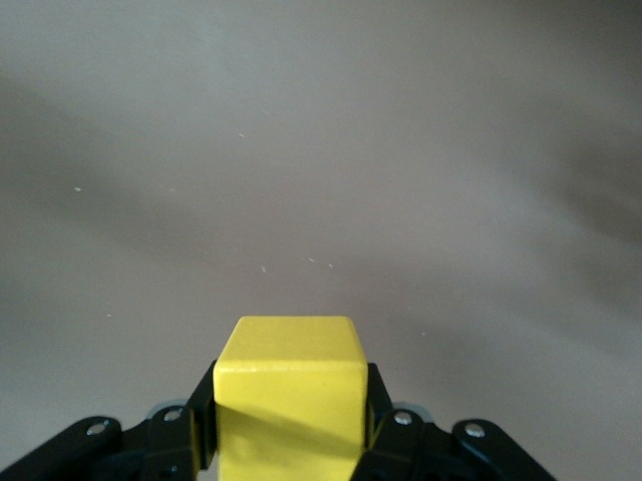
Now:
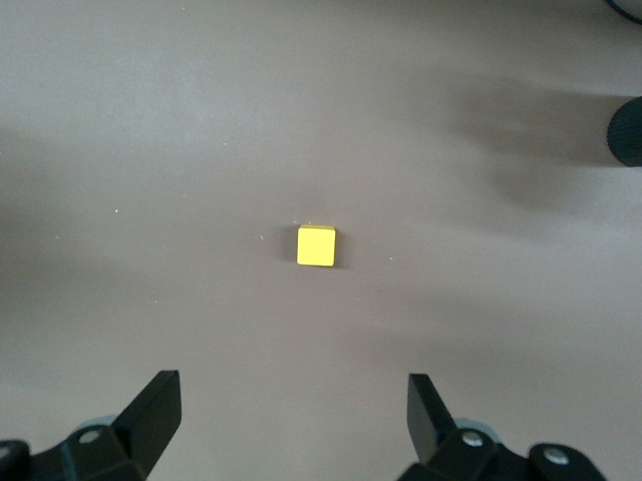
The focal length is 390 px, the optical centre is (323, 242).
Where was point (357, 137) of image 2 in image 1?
[422, 168]
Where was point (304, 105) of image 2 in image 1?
[362, 107]
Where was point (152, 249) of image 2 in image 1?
[116, 246]
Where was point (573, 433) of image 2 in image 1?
out of view
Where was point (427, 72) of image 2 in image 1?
[540, 104]
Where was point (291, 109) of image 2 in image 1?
[343, 108]
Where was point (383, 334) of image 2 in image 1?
hidden
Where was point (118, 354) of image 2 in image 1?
[47, 364]
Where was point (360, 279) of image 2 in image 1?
[377, 346]
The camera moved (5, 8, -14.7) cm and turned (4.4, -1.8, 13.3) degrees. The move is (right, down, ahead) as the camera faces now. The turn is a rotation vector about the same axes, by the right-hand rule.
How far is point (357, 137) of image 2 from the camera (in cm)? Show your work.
Same point in image 1: (422, 168)
Lens distortion: small
Corrected for the turn = (422, 168) rotated by (-4.4, 1.8, -13.3) degrees = (417, 176)
Disparity in x = 417 - 357 = 60 px
Pixels from centre = 417 - 323 = 94 px
Depth = (focal length * move right - pixels from centre * move ahead) / disparity = (390 * 5 - 94 * (-14.7)) / 60 = (1950 - (-1381.8)) / 60 = 3331.8 / 60 = 55.5 cm
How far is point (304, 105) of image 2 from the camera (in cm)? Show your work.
Same point in image 1: (362, 107)
Lens distortion: small
Corrected for the turn = (362, 107) rotated by (-4.4, 1.8, -13.3) degrees = (345, 133)
Disparity in x = 345 - 304 = 41 px
Pixels from centre = 345 - 323 = 22 px
Depth = (focal length * move right - pixels from centre * move ahead) / disparity = (390 * 5 - 22 * (-14.7)) / 41 = (1950 - (-323.4)) / 41 = 2273.4 / 41 = 55.4 cm
